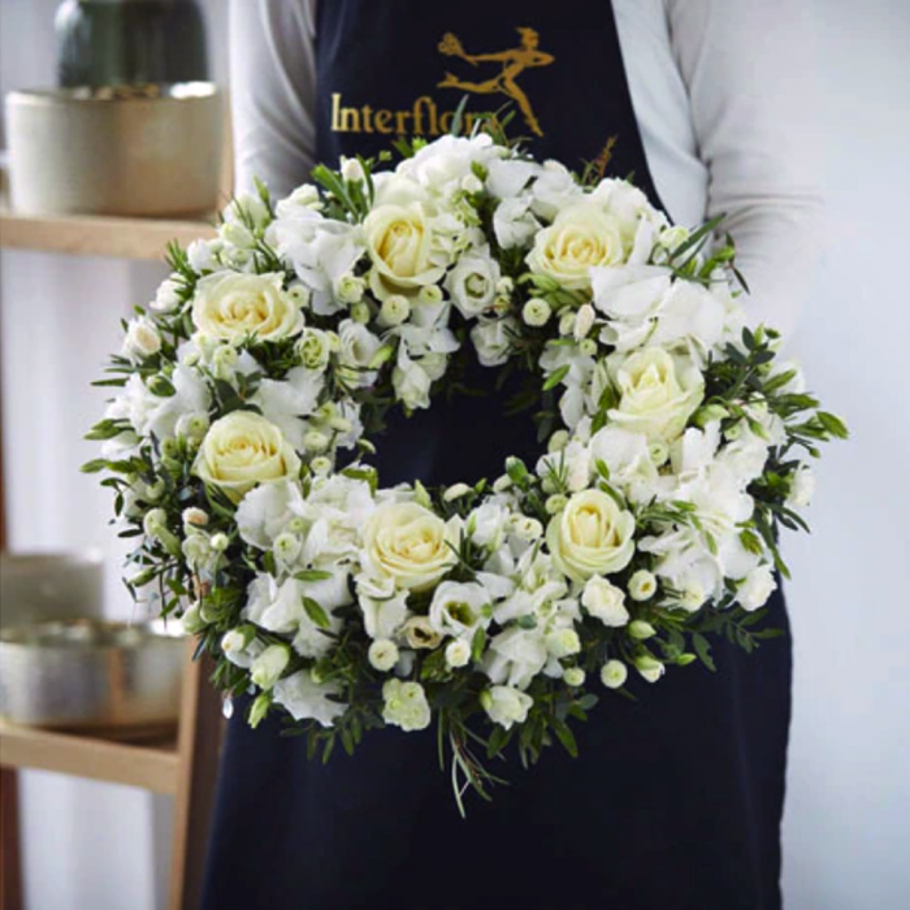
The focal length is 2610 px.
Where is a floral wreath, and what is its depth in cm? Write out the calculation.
Position in the image: (481, 549)
Endpoints: (86, 466), (840, 434)
Span in pixels = √((840 - 86)² + (466 - 434)²) = 755 px
Real span ≈ 45.0 cm
Depth = focal length × real span / span in pixels = 2610 × 45.0 / 755 = 155.6 cm
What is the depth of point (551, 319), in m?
1.63
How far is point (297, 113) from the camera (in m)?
2.05
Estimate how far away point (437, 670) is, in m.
1.49
